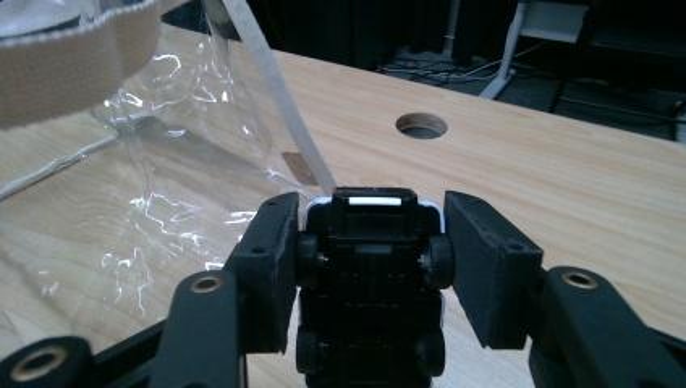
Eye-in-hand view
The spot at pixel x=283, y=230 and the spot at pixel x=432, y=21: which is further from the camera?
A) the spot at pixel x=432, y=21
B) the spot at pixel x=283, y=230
A)
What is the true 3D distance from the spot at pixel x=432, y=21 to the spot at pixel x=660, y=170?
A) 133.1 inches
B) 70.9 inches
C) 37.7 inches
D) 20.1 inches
B)
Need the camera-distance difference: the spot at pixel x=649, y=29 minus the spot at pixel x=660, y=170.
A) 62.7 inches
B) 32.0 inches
B)
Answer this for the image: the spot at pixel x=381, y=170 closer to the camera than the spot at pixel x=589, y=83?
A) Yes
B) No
A)
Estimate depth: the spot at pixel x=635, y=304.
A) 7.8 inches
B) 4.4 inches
A)
